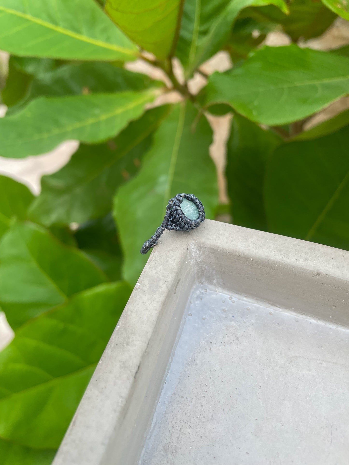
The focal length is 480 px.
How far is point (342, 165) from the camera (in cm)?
35.8
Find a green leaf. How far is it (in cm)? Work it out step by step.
Pixel: (165, 181)
Edge pixels: (124, 274), (202, 117)
Size in the image = sqrt((202 - 124)^2 + (274 - 117)^2) = 175 px
Actual size: about 13.0 cm
Depth = focal length * actual size / size in the image = 480 * 13.0 / 175 = 35.7 cm
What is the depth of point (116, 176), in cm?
44.6
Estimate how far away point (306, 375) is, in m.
0.22
